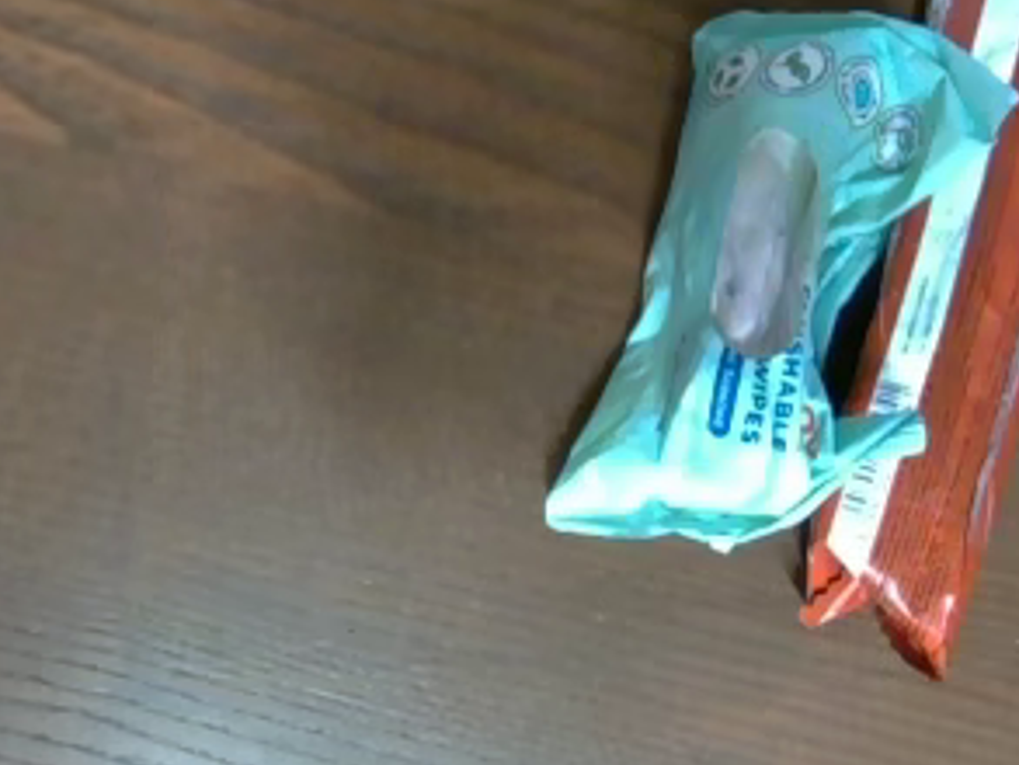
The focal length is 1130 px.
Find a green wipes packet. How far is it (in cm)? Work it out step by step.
Position in the image: (843, 113)
Edges: (711, 545), (880, 19)
Size in the image = √((880 - 711)² + (545 - 19)²) = 552 px
True size ≈ 11.0 cm
Depth = focal length × true size / size in the image = 1130 × 11.0 / 552 = 22.5 cm
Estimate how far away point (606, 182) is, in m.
0.266
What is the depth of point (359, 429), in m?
0.269
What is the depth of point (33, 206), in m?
0.267
